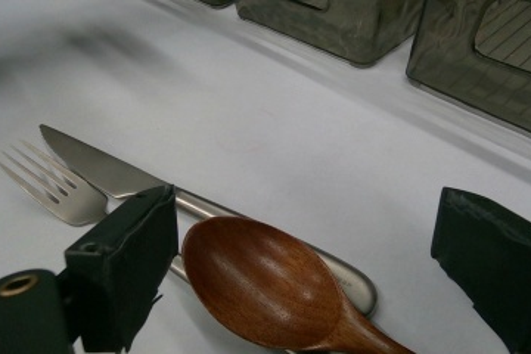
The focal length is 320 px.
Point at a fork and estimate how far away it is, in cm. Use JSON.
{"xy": [70, 196], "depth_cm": 17.6}
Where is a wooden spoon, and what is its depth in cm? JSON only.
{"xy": [263, 282], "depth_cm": 11.9}
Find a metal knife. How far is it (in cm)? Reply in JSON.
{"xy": [115, 177], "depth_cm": 17.9}
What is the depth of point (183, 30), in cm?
29.7
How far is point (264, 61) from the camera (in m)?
0.246
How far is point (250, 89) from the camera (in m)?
0.226
